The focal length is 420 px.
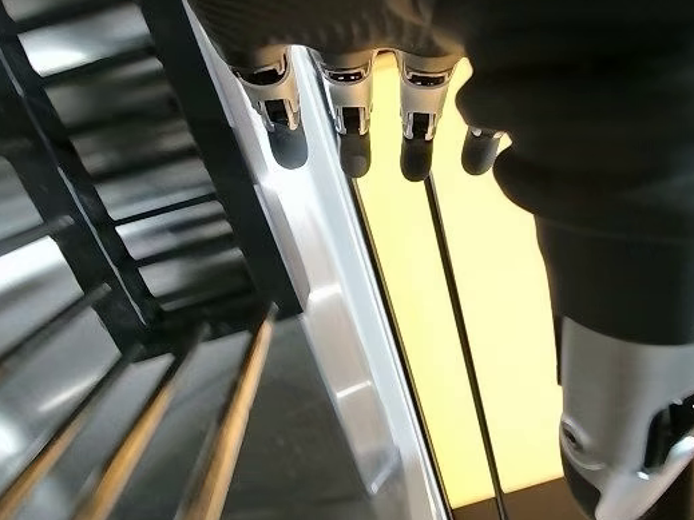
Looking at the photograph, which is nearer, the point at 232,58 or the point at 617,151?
the point at 617,151

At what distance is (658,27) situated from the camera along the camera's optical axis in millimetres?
41

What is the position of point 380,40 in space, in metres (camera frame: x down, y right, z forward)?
(-0.043, 0.007, 0.083)

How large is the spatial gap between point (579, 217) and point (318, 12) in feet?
0.186

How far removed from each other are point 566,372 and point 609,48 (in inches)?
1.96

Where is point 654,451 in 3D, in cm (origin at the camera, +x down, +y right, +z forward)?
(3.0, 4.9, 6.3)

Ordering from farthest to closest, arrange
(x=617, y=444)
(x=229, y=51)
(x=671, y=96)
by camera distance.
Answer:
1. (x=229, y=51)
2. (x=617, y=444)
3. (x=671, y=96)

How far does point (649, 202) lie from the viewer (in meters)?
0.048

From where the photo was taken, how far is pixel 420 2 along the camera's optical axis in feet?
0.197

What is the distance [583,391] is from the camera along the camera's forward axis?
0.216 ft

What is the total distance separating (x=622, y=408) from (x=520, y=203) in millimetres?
35

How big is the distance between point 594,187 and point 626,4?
2.0 centimetres

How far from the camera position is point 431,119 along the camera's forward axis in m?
0.153

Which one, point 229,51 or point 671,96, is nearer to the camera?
point 671,96

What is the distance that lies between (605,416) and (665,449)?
10 mm

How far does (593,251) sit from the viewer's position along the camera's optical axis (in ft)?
0.179

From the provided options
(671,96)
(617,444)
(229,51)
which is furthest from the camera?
(229,51)

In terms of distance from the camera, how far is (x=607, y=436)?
0.214ft

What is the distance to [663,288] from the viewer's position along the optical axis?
5.1 centimetres

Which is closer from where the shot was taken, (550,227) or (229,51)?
(550,227)

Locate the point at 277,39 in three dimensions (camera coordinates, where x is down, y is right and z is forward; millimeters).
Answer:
(-45, -14, 86)

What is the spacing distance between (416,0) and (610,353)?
59mm

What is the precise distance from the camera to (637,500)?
0.070 metres
